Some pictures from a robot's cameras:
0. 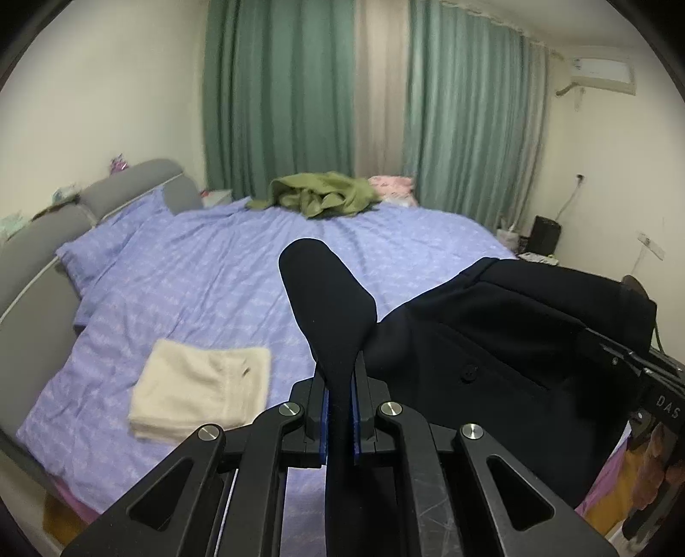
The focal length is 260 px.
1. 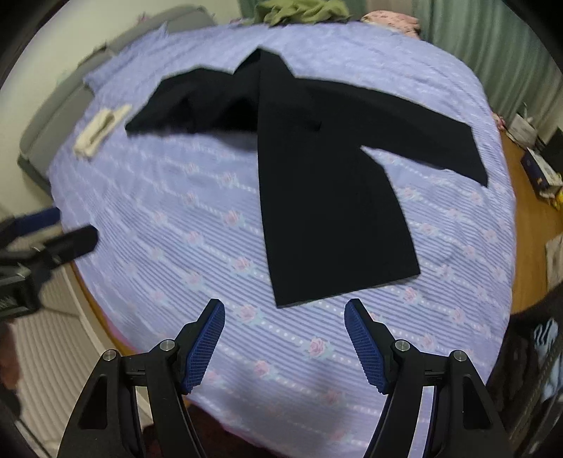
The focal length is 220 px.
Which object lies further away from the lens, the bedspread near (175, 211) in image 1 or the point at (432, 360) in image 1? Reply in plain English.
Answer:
I'd go with the bedspread near (175, 211) in image 1.
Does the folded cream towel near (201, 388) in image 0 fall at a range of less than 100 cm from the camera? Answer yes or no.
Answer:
yes
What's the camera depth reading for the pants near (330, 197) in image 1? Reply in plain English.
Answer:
28.6 cm from the camera.
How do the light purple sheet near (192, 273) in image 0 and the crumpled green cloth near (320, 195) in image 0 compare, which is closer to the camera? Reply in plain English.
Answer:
The light purple sheet is the nearer one.
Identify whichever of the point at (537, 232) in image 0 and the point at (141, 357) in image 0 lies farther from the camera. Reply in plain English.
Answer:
It would be the point at (537, 232) in image 0.
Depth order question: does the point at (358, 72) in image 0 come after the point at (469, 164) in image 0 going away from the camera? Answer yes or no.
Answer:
no
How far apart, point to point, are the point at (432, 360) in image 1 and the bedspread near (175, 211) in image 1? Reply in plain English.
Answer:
About 35.4 cm.
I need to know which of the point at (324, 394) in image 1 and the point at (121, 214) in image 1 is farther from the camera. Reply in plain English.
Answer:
The point at (121, 214) in image 1 is the more distant one.
